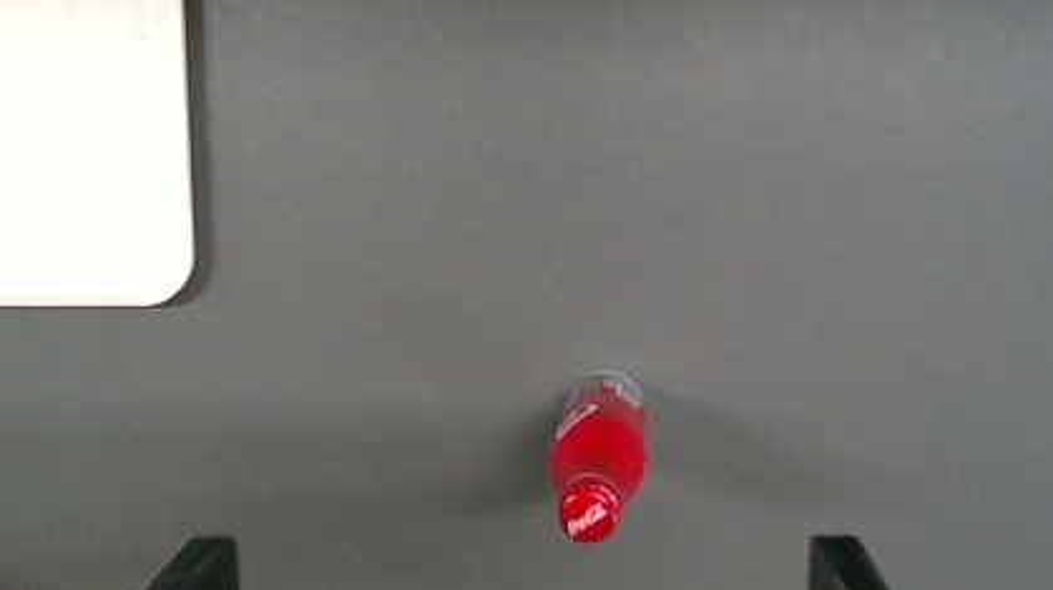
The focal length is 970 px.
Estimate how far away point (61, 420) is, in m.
0.65
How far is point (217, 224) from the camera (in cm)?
63.6
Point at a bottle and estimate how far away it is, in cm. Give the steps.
Pixel: (599, 445)
Edge pixels: (551, 458), (644, 458)
Apparent size = 644 - 551 = 93 px
True size ≈ 4.8 cm
Depth = focal length * true size / apparent size = 970 * 4.8 / 93 = 50.1 cm
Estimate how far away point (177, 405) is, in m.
0.64
